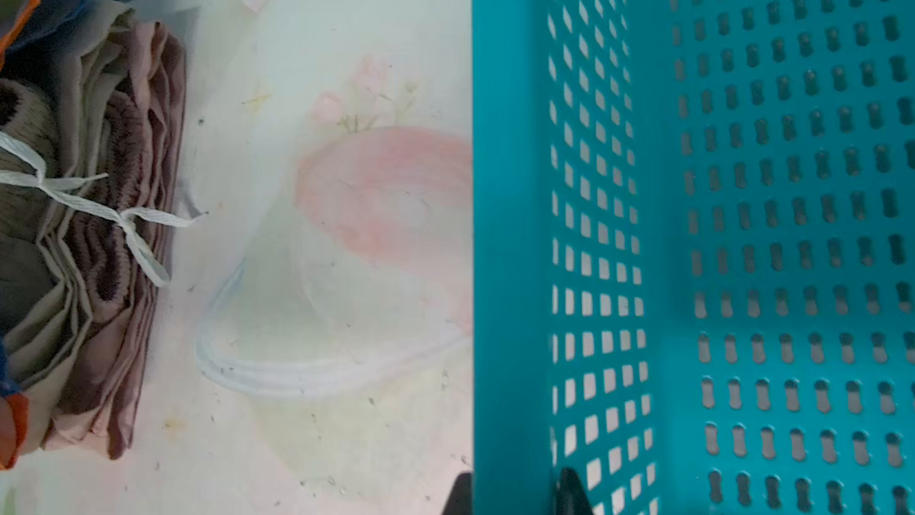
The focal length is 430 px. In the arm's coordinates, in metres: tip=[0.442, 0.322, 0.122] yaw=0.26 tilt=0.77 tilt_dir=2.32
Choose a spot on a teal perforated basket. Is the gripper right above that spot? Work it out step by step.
Teal perforated basket: pixel (794, 50)
Spot straight below the gripper: (599, 418)
Error right in the image ≈ 0.085 m
Error up in the image ≈ 0.136 m
Image right, in the arm's axes = (cos(yaw), sin(yaw)) = (cos(0.26), sin(0.26)) = (0.966, 0.257)
Image up, in the arm's axes = (-sin(yaw), cos(yaw)) = (-0.257, 0.966)
Move = error right * image right + error up * image up = 0.085 * (0.966, 0.257) + 0.136 * (-0.257, 0.966) = (0.047, 0.153) m
Goal = tip + move = (0.442, 0.322) + (0.047, 0.153) = (0.489, 0.475) m
Length of the move = sqrt(0.047^2 + 0.153^2) = 0.160 m
Lined up (within 0.02 m)? 0.160 >= 0.02, so no
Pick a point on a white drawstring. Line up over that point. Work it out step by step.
White drawstring: pixel (54, 188)
Spot straight below the gripper: (599, 418)
Error right in the image ≈ -0.321 m
Error up in the image ≈ 0.119 m
Image right, in the arm's axes = (cos(yaw), sin(yaw)) = (cos(0.26), sin(0.26)) = (0.966, 0.257)
Image up, in the arm's axes = (-sin(yaw), cos(yaw)) = (-0.257, 0.966)
Move = error right * image right + error up * image up = -0.321 * (0.966, 0.257) + 0.119 * (-0.257, 0.966) = (-0.341, 0.032) m
Goal = tip + move = (0.442, 0.322) + (-0.341, 0.032) = (0.101, 0.354) m
Length of the move = sqrt((-0.341)^2 + 0.032^2) = 0.342 m
Lined up before the move (within 0.02 m)? 0.342 >= 0.02, so no
